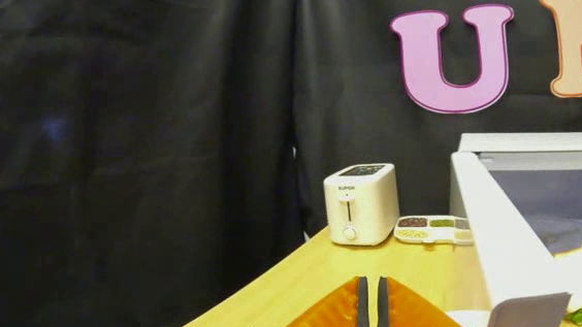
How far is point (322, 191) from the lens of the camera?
92.1 centimetres

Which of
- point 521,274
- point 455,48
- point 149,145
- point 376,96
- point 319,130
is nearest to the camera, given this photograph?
point 521,274

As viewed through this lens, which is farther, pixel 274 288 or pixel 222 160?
pixel 222 160

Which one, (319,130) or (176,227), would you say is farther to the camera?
(319,130)

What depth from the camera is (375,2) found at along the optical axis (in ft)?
2.489

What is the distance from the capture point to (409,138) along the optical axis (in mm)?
779

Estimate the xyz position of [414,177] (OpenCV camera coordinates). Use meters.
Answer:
(0.309, 0.042, 0.792)

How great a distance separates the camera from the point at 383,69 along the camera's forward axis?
0.785m

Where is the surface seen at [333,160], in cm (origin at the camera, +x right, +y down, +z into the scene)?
(11.6, -0.9, 89.9)

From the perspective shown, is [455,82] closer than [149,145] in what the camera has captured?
No

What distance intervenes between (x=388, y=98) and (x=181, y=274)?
668mm

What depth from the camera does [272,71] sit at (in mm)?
844

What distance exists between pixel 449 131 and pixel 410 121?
0.102 m

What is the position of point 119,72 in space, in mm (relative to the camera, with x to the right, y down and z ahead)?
(-311, -166, 506)

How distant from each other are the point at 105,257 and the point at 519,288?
0.578 meters

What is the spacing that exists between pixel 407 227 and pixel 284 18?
71.5cm

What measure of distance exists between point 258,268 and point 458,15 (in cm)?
85.9

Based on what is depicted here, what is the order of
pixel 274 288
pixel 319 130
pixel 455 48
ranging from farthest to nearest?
pixel 319 130 → pixel 455 48 → pixel 274 288

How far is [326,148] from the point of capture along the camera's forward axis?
0.899 metres

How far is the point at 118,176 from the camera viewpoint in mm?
514

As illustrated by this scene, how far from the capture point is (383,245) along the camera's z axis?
0.637m

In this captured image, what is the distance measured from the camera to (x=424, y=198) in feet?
2.579

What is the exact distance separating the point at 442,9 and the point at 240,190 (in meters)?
0.689
